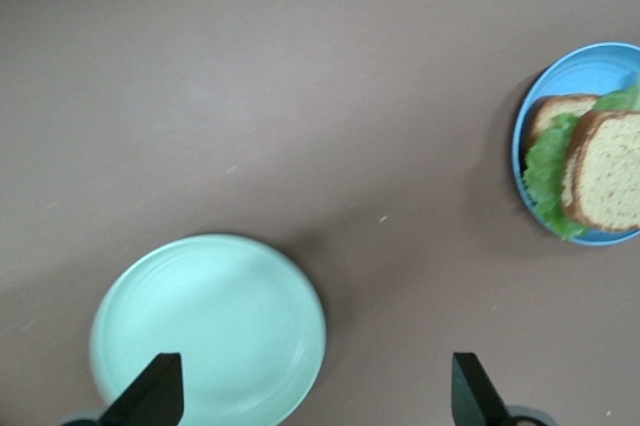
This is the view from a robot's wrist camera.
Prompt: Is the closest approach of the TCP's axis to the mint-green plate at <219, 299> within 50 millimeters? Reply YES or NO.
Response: NO

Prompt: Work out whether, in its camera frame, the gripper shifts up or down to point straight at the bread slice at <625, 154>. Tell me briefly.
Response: The answer is up.

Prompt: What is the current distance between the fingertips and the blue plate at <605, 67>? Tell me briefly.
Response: 432 millimeters in a straight line.

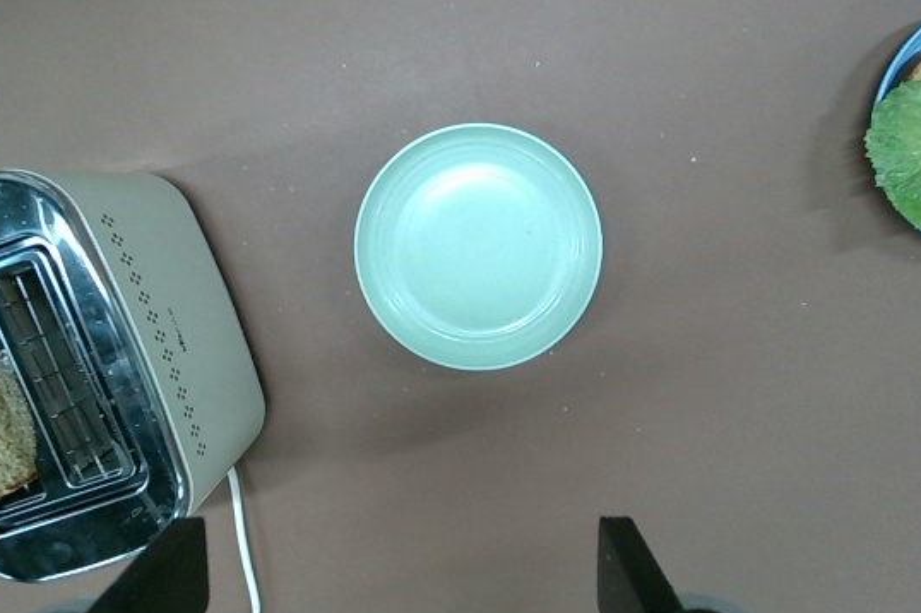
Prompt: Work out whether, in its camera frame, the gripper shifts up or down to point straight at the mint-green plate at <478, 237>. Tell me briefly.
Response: The answer is up.

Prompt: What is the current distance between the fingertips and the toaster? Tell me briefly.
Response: 302 millimeters in a straight line.

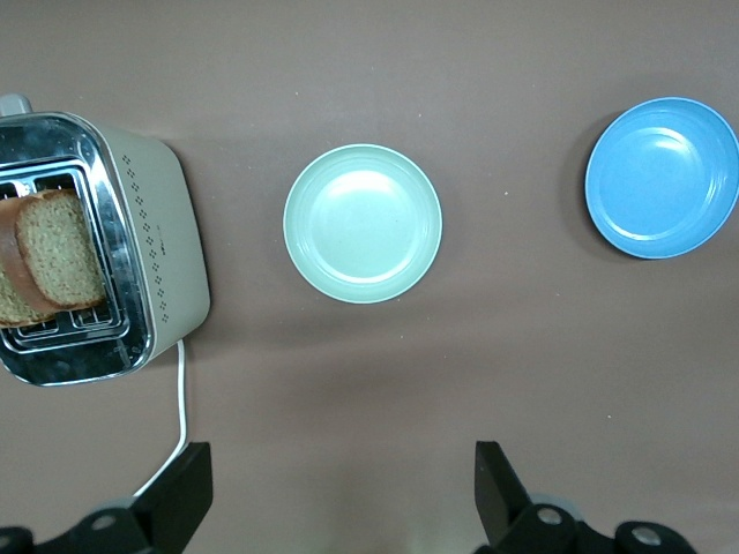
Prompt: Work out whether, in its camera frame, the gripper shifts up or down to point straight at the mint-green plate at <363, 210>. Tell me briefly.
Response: The answer is up.

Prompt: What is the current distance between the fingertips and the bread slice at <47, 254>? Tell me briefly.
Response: 353 millimeters in a straight line.

